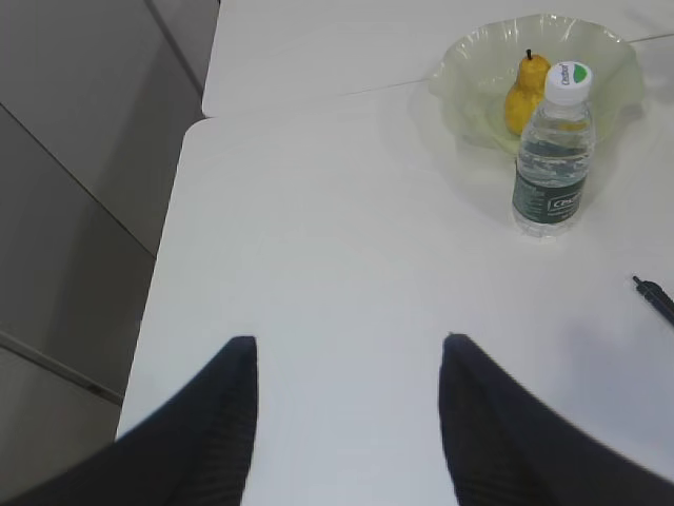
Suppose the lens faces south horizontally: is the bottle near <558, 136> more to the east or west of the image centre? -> west
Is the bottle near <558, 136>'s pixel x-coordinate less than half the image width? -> no
